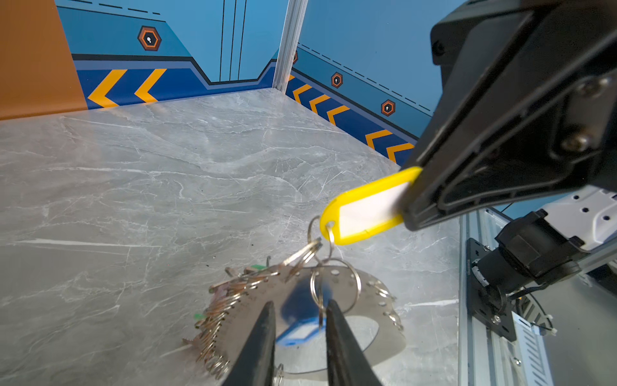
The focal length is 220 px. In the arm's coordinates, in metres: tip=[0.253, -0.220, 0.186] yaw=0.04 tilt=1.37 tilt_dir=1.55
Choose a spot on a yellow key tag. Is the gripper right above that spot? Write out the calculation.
Yellow key tag: at (363, 212)
Where the gripper would land: below the picture
Gap right in the picture ≈ 0.010 m
Gap up in the picture ≈ 0.015 m
Picture right, in the arm's axes = (cos(yaw), sin(yaw)) = (cos(0.04), sin(0.04)) = (0.999, 0.040)
Picture up, in the arm's axes = (-sin(yaw), cos(yaw)) = (-0.040, 0.999)
Move = gap right × picture right + gap up × picture up = 0.010 × (0.999, 0.040) + 0.015 × (-0.040, 0.999) = (0.009, 0.015) m
Target = tip + move = (0.253, -0.220) + (0.009, 0.015) = (0.262, -0.205) m
Length of the move = √(0.009² + 0.015²) = 0.017 m
Lined up (within 0.02 m)? 0.017 < 0.02, so yes
